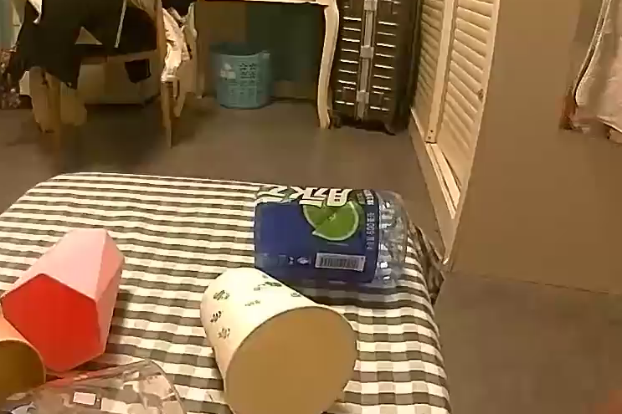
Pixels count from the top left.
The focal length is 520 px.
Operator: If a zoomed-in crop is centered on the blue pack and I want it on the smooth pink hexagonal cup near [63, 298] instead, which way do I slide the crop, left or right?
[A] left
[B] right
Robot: [A] left
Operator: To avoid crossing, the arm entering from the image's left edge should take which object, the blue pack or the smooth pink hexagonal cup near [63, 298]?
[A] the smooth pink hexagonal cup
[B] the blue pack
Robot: [A] the smooth pink hexagonal cup
